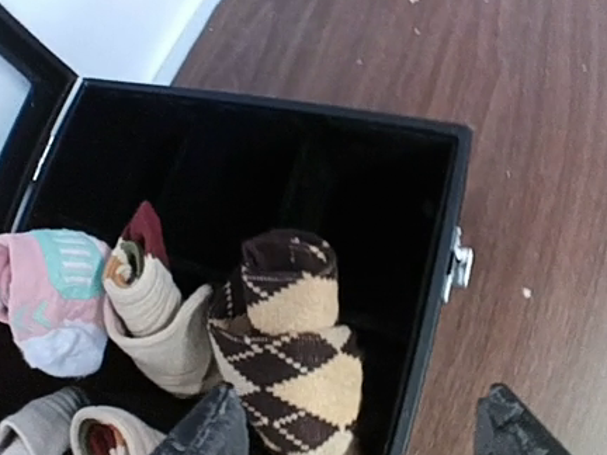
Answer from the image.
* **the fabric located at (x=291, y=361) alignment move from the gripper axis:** left 1.1 in, then down 2.3 in
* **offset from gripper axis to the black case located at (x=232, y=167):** left 2.8 in, then down 0.8 in
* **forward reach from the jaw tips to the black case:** 6.8 in
